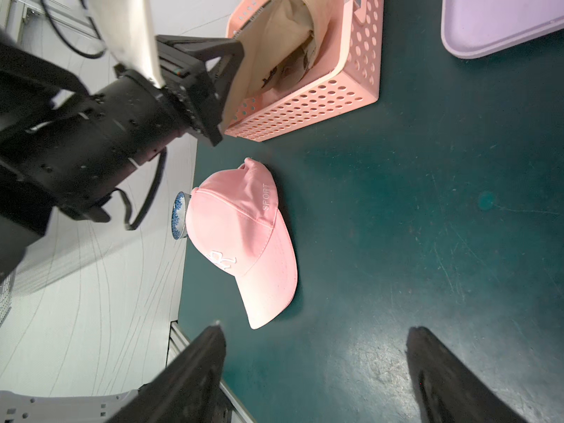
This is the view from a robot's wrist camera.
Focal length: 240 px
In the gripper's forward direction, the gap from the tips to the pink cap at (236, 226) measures 0.24m.
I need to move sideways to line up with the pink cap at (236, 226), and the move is 0.11m left.
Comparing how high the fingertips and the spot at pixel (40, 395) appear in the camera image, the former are higher.
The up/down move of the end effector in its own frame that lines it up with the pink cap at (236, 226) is 0.09m down.
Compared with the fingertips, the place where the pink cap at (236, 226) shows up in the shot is higher.
